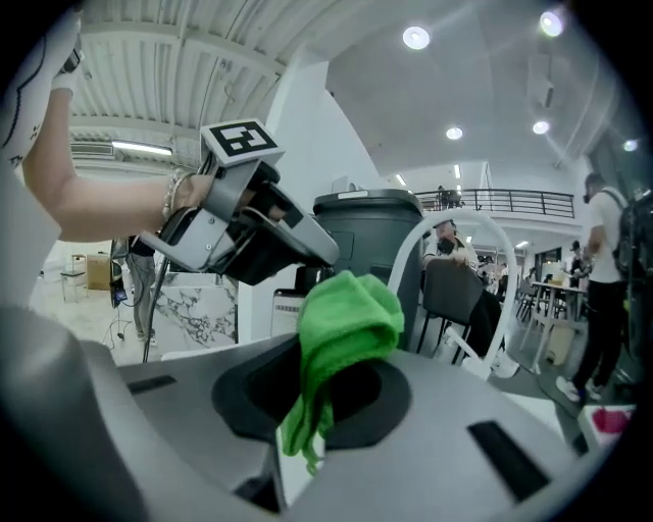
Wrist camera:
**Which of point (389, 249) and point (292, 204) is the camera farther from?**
point (389, 249)

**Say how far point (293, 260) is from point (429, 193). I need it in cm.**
626.3 cm

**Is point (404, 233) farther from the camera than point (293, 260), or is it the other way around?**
point (404, 233)

